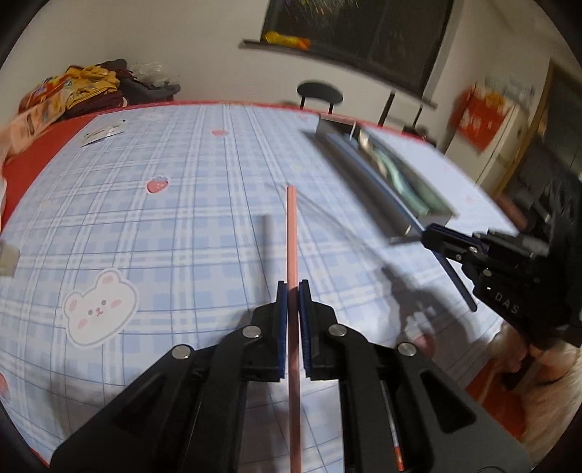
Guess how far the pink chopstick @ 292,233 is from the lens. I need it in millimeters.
142
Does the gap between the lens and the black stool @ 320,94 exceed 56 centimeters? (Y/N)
Y
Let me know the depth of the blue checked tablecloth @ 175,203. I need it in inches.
7.4
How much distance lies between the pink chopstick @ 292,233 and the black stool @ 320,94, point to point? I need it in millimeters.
1130
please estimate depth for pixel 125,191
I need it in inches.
7.2
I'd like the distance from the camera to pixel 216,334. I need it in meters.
0.120
